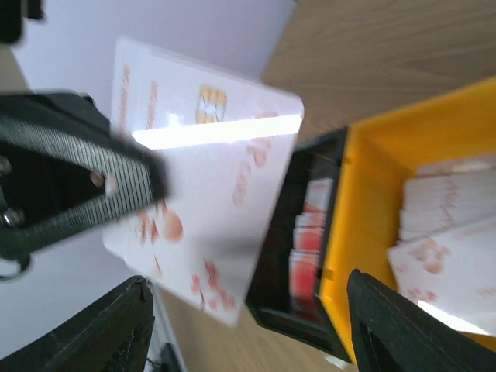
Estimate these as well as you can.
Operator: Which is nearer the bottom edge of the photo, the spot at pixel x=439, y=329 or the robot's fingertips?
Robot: the spot at pixel x=439, y=329
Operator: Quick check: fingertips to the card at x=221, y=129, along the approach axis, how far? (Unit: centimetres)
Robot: 1.2
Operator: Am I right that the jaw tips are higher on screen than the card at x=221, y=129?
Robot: no
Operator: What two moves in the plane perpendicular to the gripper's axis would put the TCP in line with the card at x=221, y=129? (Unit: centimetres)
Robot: left by 0.8; up by 4.9
